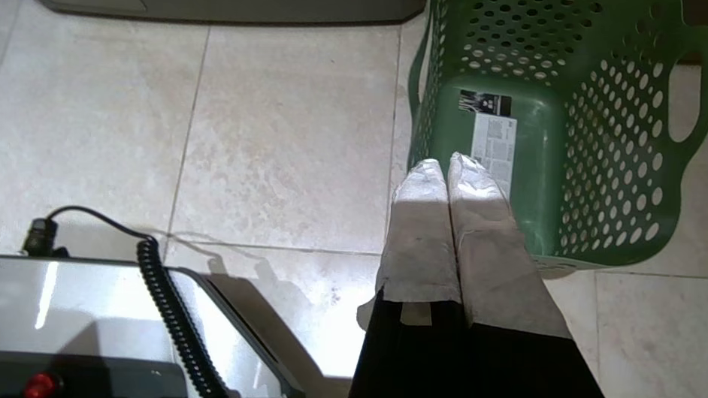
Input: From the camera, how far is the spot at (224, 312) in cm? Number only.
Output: 51.6
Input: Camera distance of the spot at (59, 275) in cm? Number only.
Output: 52.7
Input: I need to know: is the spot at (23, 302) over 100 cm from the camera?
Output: no
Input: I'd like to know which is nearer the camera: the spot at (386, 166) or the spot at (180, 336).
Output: spot at (180, 336)
